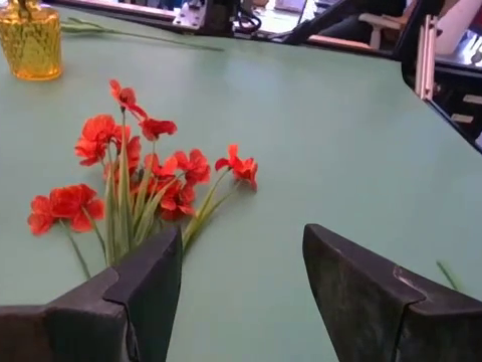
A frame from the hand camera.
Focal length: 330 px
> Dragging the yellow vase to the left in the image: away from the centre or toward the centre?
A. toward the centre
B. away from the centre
B
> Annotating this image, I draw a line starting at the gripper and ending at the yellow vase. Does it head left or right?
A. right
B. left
B
